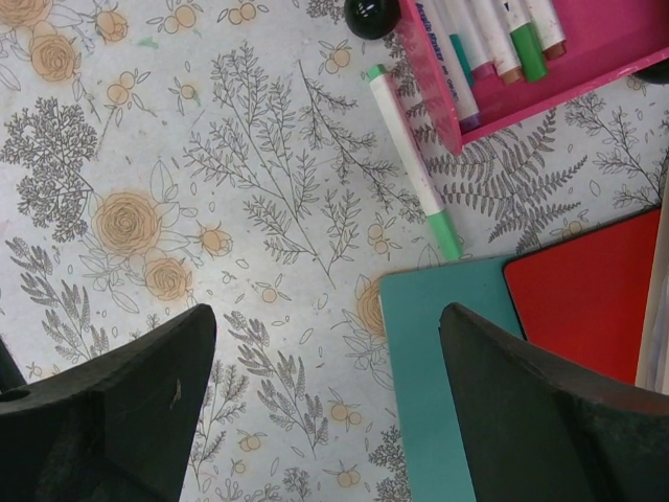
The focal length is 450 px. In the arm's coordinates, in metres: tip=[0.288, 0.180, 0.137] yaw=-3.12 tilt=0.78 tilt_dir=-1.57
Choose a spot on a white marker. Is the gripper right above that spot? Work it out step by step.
White marker: at (381, 81)
Going straight down, the gripper lands at: (326, 264)
Error right in the image ≈ 0.032 m
Error up in the image ≈ 0.106 m
Image right, in the arm's axes = (cos(yaw), sin(yaw)) = (cos(-3.12), sin(-3.12)) = (-1.000, -0.022)
Image up, in the arm's axes = (-sin(yaw), cos(yaw)) = (0.022, -1.000)
Move = error right × image right + error up × image up = 0.032 × (-1.000, -0.022) + 0.106 × (0.022, -1.000) = (-0.030, -0.107) m
New position = tip + move = (0.288, 0.180) + (-0.030, -0.107) = (0.258, 0.073) m
Length of the move = √((-0.030)² + (-0.107)²) = 0.111 m
Lined up (within 0.02 m)? 0.111 ≥ 0.02, so no
